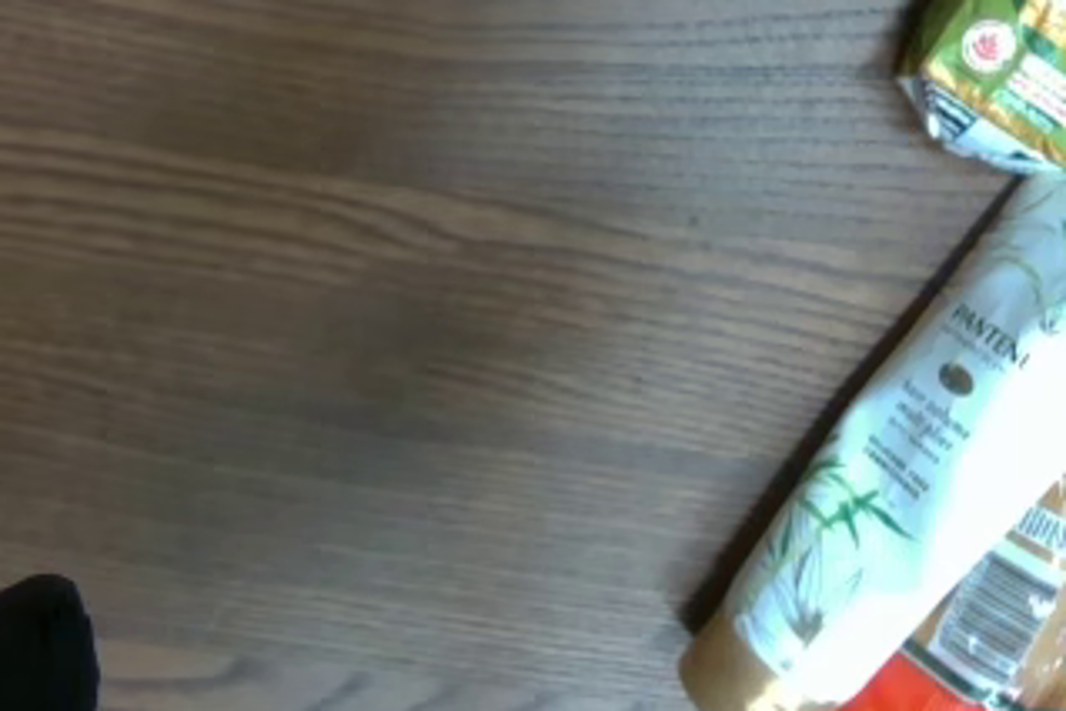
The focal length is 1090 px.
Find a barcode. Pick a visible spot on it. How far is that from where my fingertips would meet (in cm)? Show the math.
Where the fingertips would meet: at (635, 641), depth ≈ 9.5 cm
Barcode: at (1000, 602), depth ≈ 32.7 cm
Ahead = object depth - fingertip depth = 32.7 - 9.5 = 23.2 cm
Right of the fingertips ≈ 10.8 cm
Down from the fingertips ≈ 7.1 cm
Straight-line distance = sqrt(ahead^2 + right^2 + down^2) = sqrt(23.2^2 + 10.8^2 + 7.1^2) = 26.6 cm
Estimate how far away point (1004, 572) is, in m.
0.326
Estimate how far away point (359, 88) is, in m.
0.333
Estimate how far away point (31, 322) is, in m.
0.336
